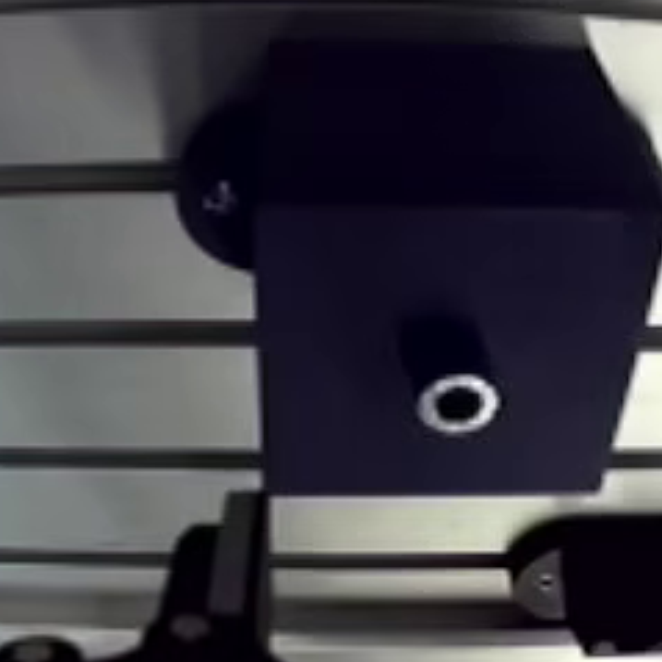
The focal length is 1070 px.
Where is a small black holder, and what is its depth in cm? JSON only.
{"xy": [425, 184], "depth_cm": 18.4}
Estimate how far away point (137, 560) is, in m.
0.360
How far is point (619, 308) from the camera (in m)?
0.193
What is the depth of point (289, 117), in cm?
20.1
